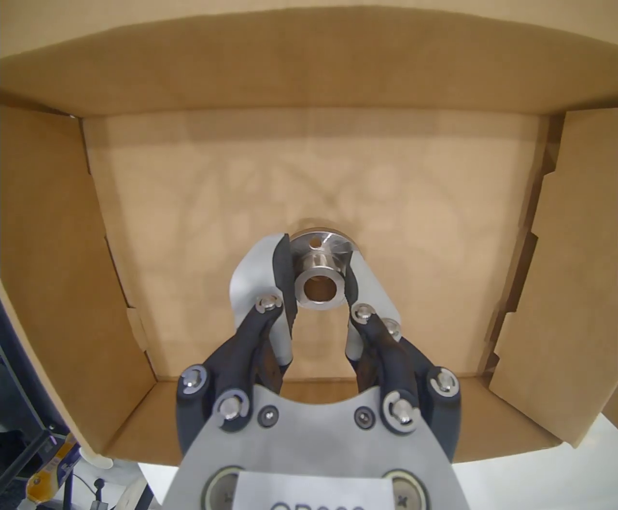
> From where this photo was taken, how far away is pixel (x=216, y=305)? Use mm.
179 millimeters
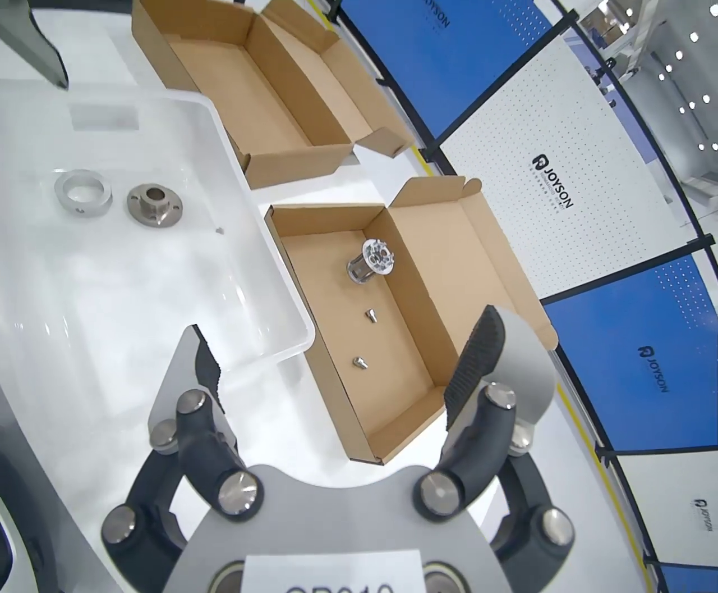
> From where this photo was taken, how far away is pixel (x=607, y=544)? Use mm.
1610 millimeters
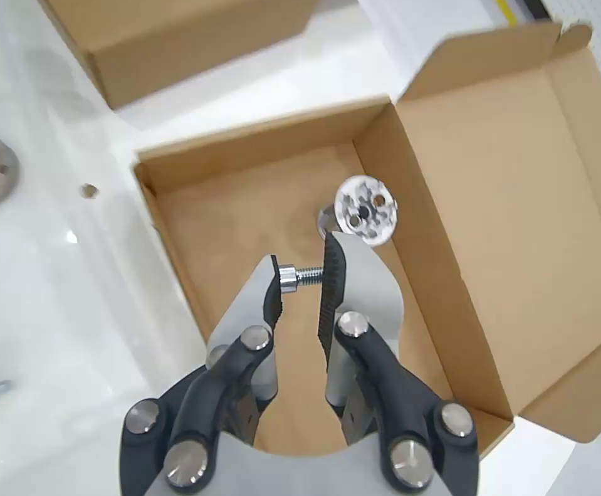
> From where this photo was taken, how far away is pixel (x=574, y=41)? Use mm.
268 millimeters
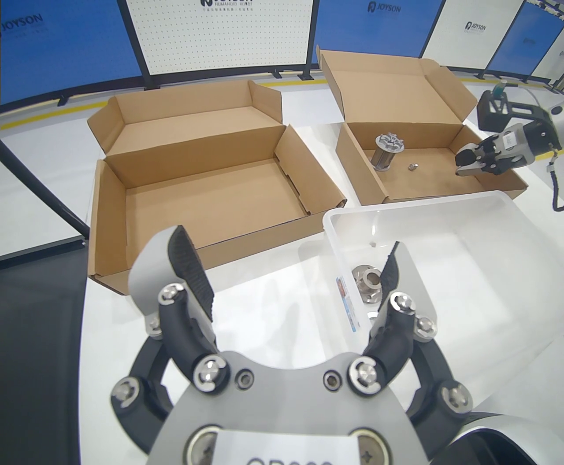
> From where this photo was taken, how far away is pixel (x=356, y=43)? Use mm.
1853 millimeters
